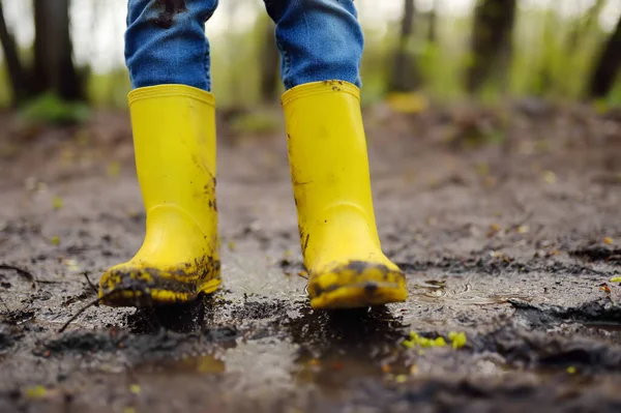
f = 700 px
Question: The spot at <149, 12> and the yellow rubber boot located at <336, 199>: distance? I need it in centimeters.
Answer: 26.9 centimeters

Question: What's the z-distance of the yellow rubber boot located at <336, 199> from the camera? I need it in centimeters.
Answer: 70.4 centimeters

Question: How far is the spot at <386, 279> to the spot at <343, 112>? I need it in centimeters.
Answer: 18.7 centimeters

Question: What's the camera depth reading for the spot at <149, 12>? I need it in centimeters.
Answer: 71.2 centimeters

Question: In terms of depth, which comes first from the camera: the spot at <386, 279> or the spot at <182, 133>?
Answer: the spot at <386, 279>

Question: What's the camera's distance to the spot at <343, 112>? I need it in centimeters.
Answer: 71.3 centimeters

